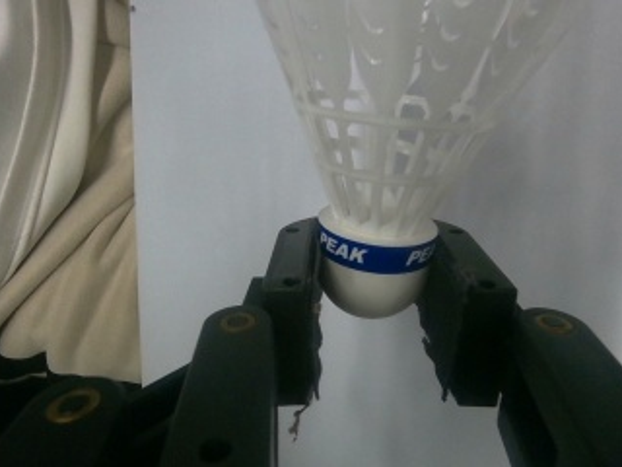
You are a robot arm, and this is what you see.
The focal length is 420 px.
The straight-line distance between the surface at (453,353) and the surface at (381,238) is 0.024 meters.
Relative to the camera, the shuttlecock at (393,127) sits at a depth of 0.056 meters.
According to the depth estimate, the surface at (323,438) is 0.182 meters from the camera.
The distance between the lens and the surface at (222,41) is 0.165 meters.
